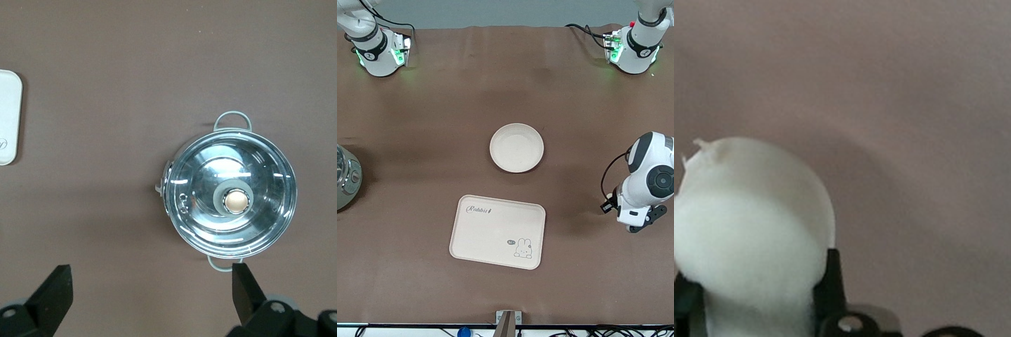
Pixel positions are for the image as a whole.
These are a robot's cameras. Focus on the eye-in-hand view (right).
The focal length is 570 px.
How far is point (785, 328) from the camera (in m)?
0.14
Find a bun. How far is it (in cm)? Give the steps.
Pixel: (749, 258)
Edge pixels: (677, 266), (824, 266)
Apparent span = 824 - 677 = 147 px
Actual span ≈ 3.6 cm
Depth = focal length × actual span / apparent span = 570 × 3.6 / 147 = 14.0 cm
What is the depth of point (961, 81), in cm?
20.5
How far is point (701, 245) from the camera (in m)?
0.13
